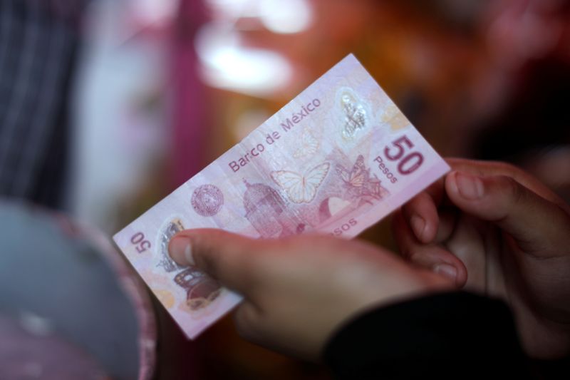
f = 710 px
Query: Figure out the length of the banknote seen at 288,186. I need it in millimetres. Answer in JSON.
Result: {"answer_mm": 126}
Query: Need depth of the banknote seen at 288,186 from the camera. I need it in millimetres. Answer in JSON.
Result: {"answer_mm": 294}
